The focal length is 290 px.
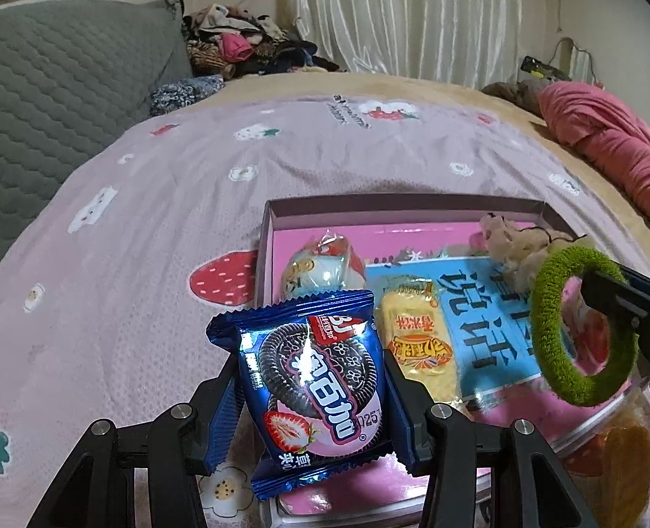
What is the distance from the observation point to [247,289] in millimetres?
204

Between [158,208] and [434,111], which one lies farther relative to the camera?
[434,111]

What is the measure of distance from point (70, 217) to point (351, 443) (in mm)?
414

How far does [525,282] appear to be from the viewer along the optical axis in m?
0.182

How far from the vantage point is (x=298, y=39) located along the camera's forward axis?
66.92 inches

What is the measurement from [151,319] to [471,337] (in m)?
0.222

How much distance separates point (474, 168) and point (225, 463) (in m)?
0.407

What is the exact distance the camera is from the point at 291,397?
8.6 centimetres

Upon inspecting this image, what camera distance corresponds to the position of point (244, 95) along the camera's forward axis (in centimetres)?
78.8

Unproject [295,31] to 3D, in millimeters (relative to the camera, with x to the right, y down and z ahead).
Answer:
(-201, -1778, 1669)

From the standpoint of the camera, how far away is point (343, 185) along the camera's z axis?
0.945 ft

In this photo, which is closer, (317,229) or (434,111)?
(317,229)

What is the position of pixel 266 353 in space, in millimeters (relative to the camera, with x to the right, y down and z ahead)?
(-20, 30, 93)

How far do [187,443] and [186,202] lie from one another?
27.0cm

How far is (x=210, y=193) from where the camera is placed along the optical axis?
0.287 meters

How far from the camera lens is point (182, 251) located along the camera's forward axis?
227mm

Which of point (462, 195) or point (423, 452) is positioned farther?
point (462, 195)

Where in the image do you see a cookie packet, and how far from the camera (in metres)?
(314, 380), 0.091 metres
